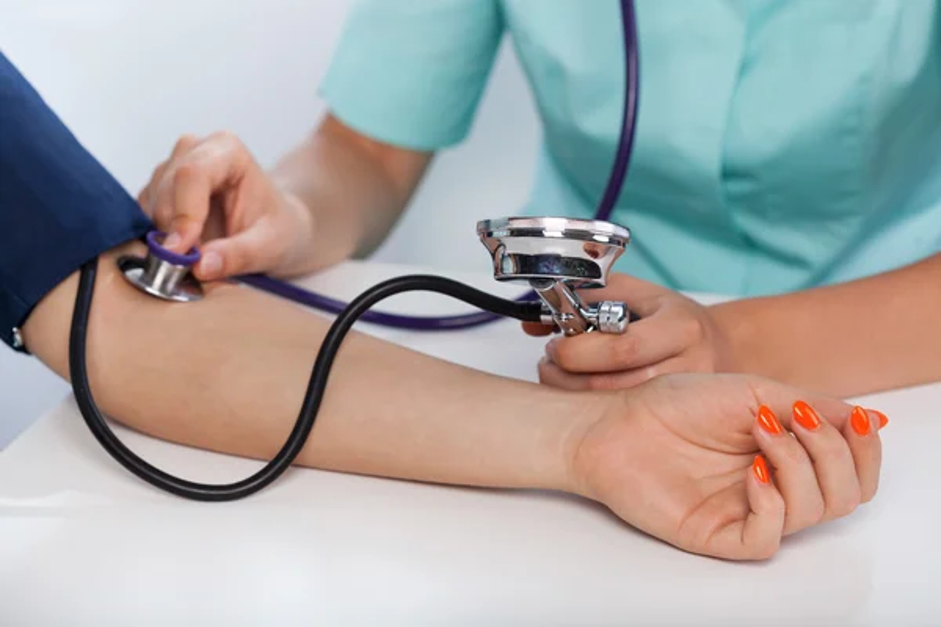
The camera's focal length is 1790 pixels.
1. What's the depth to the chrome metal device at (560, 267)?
about 0.779 metres
